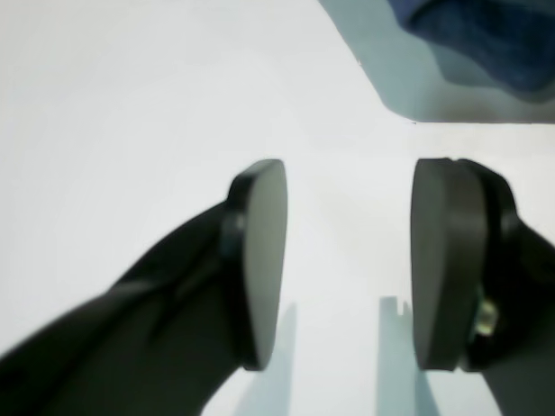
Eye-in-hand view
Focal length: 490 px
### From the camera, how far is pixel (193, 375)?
8.5 centimetres

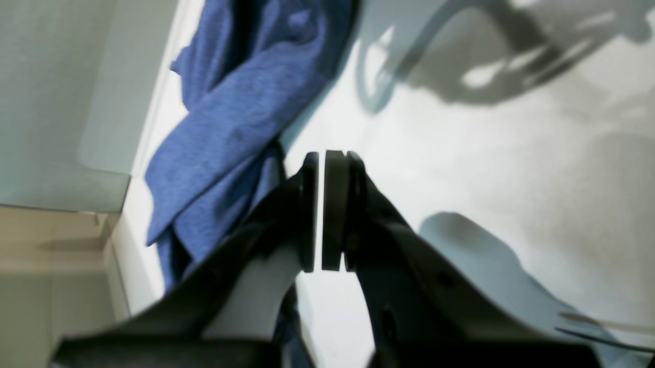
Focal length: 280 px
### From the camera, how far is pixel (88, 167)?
55.4 centimetres

